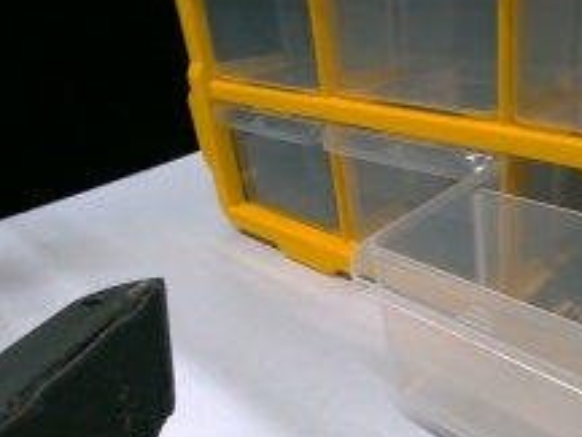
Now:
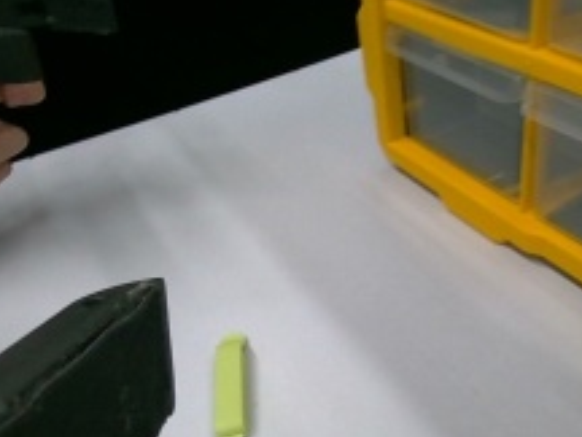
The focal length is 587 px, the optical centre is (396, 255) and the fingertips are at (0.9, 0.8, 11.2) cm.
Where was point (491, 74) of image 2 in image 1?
[297, 124]
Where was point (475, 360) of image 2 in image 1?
[309, 362]
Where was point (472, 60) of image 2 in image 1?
[282, 116]
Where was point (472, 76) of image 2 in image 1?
[283, 129]
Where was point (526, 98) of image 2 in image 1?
[326, 137]
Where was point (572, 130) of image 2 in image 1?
[362, 154]
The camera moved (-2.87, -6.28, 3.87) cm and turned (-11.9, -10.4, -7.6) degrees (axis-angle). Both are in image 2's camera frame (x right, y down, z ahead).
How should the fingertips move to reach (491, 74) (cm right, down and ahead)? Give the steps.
In image 1: (297, 124)
Lens distortion: small
Without the rotation = (297, 124) rotated by (11.9, 10.4, 7.6) degrees = (429, -16)
Parallax in y = -16 - 74 = -90 px
Pixels from centre = -16 - 255 = -271 px
Depth = (focal length * move down - pixels from centre * move ahead) / parallax = (587 * (-6.28) - (-271) * 3.87) / (-90) = (-3686.36 - (-1048.77)) / (-90) = -2637.59 / (-90) = 29.3 cm
Right of the camera = (x - centre x) * depth / focal length = (491 - 396) * 29.3 / 587 = 4.7 cm
Down from the camera = (y - centre y) * depth / focal length = (74 - 255) * 29.3 / 587 = -9.0 cm
Offset = (right, down, depth) - fingertips = (4.7, -9.0, 29.3) - (0.9, 0.8, 11.2) = (3.8, -9.8, 18.1) cm
Would closing now pinch that exact spot? no
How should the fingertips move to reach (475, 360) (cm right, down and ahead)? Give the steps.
In image 1: (309, 362)
Lens distortion: small
Without the rotation = (309, 362) rotated by (11.9, 10.4, 7.6) degrees = (412, 233)
Parallax in y = 233 - 360 = -127 px
Pixels from centre = 233 - 255 = -22 px
Depth = (focal length * move down - pixels from centre * move ahead) / parallax = (587 * (-6.28) - (-22) * 3.87) / (-127) = (-3686.36 - (-85.14)) / (-127) = -3601.22 / (-127) = 28.4 cm
Right of the camera = (x - centre x) * depth / focal length = (475 - 396) * 28.4 / 587 = 3.8 cm
Down from the camera = (y - centre y) * depth / focal length = (360 - 255) * 28.4 / 587 = 5.1 cm
Offset = (right, down, depth) - fingertips = (3.8, 5.1, 28.4) - (0.9, 0.8, 11.2) = (2.9, 4.3, 17.2) cm
Would closing now pinch that exact spot? no
